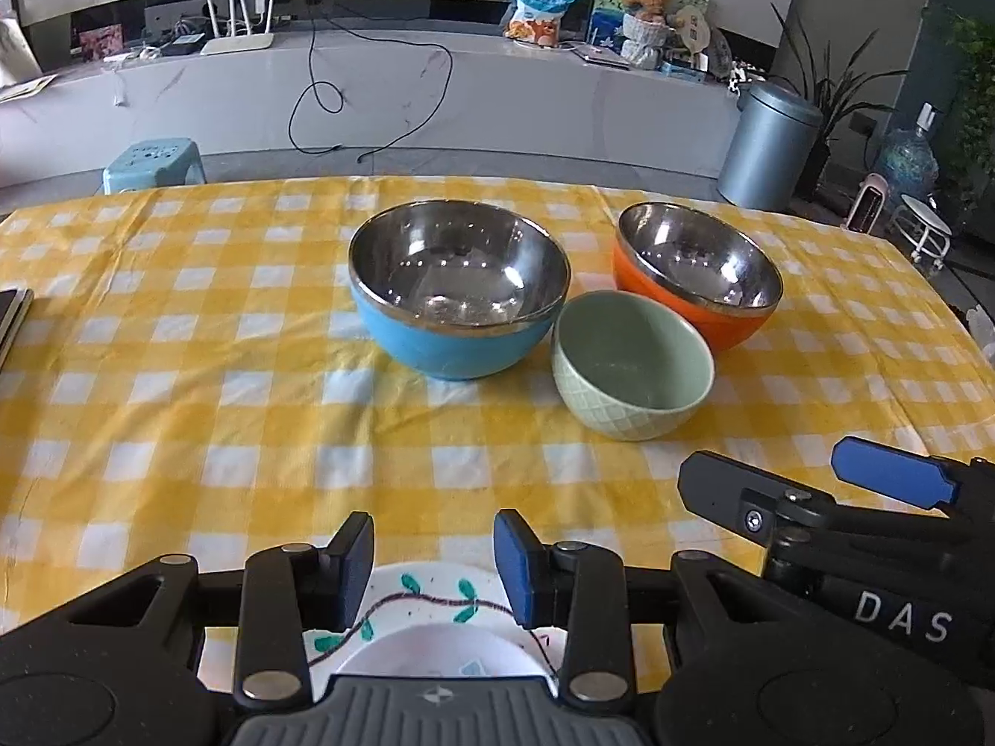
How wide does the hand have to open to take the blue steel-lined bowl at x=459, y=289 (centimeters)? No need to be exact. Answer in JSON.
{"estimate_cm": 12}
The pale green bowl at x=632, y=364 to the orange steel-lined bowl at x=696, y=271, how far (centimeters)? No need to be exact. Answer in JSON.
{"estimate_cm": 11}
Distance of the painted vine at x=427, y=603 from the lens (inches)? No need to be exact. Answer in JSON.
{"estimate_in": 9}
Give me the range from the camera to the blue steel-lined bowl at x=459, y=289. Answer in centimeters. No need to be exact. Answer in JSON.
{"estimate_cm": 34}
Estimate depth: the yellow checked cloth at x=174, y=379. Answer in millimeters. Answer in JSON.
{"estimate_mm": 320}
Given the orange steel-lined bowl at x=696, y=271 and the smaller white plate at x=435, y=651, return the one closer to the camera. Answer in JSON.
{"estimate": "smaller white plate"}
